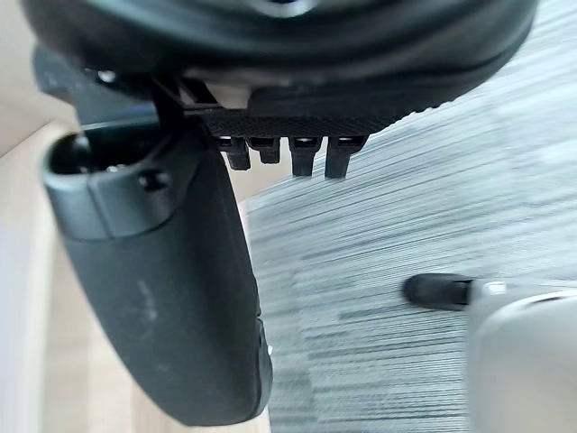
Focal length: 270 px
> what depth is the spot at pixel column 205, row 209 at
Around 2.5 inches.
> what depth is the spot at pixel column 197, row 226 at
Around 2.4 inches.
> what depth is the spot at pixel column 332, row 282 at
Around 24.1 inches.
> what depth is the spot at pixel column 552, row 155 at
Around 19.4 inches.
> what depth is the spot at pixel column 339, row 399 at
Around 22.0 inches.
